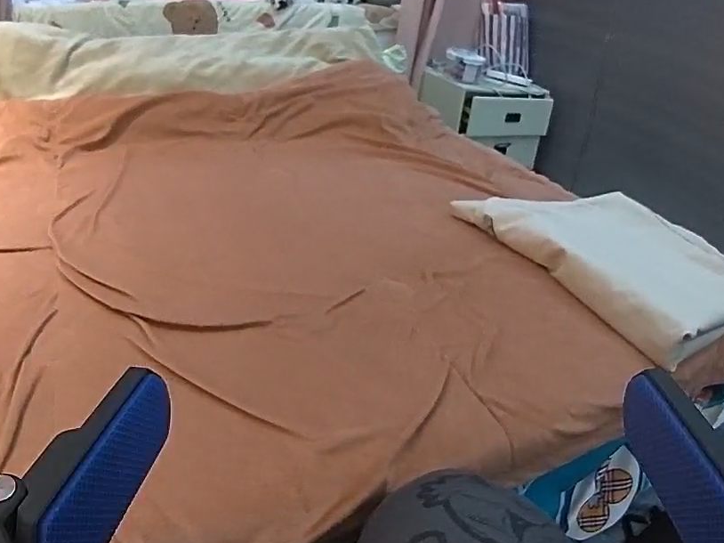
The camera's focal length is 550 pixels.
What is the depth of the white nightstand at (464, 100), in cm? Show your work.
True size ≈ 49.9 cm
Endpoints: (421, 84), (546, 132)
Apparent size = √((546 - 421)² + (132 - 84)²) = 134 px
Depth = focal length · true size / apparent size = 550 · 49.9 / 134 = 204.8 cm
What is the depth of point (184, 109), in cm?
103.9
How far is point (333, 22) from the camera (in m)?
1.978
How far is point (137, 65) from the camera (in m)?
1.196
